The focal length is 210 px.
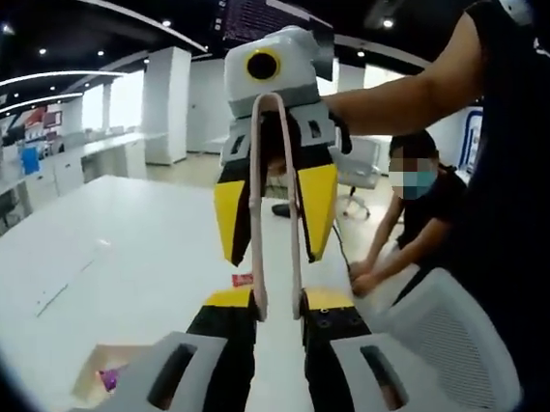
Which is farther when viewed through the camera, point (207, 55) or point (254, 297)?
point (207, 55)

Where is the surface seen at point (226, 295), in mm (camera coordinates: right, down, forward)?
(-24, 45, 92)

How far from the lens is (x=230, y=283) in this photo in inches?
14.62

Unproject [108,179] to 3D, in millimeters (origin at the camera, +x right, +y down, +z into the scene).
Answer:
(-873, -127, 802)

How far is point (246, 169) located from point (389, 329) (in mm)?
305

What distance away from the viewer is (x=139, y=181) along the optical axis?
2.656ft

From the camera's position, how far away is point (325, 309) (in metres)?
0.082

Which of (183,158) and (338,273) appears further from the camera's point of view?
(183,158)

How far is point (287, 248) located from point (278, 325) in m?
0.223

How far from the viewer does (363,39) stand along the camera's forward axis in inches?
98.56

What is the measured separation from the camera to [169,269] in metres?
0.375

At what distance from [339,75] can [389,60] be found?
127.3 cm

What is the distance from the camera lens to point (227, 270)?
1.320 ft

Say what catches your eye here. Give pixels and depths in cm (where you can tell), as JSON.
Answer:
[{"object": "seated person", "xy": [423, 216]}, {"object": "small red packet", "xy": [243, 279], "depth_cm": 37.3}, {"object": "white mesh chair", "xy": [443, 342]}, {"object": "white table", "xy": [104, 255]}]

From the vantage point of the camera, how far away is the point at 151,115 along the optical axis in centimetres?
345.6

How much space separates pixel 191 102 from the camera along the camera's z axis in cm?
425.3

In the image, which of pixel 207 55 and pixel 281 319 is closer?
pixel 281 319

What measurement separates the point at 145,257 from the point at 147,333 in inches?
8.10
